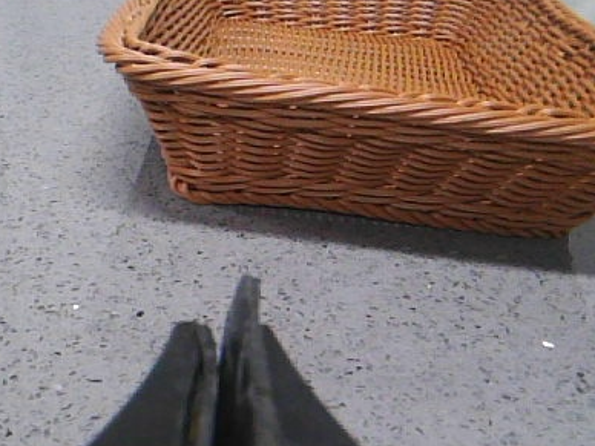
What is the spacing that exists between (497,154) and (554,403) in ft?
0.299

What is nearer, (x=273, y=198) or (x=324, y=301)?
(x=324, y=301)

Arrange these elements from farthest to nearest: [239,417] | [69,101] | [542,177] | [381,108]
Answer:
[69,101] → [542,177] → [381,108] → [239,417]

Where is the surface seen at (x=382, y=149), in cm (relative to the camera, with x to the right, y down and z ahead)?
(3.1, -2.7, 28.3)

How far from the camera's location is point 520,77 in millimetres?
447

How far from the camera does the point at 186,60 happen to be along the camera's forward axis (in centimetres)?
26.4

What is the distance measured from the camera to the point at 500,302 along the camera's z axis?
28.4cm

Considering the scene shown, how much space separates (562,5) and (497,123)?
0.237 metres

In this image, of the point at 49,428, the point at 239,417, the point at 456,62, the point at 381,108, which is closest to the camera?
the point at 239,417

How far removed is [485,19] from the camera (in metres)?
0.540

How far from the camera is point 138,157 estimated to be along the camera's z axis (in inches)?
13.72

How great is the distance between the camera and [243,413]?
0.089 m

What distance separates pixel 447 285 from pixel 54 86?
0.820 feet

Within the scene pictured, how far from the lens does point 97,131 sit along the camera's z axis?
368mm

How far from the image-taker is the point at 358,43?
1.790 feet

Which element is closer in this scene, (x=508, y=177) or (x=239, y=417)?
(x=239, y=417)

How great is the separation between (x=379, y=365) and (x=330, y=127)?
3.41 inches

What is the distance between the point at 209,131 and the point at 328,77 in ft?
0.667

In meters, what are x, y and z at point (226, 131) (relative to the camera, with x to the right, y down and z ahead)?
(-0.027, -0.035, 0.280)

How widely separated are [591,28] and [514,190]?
167 mm

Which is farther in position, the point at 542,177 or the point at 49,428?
the point at 542,177

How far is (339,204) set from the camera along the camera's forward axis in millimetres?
315

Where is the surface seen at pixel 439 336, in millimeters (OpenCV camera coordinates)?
(47, 38, 260)
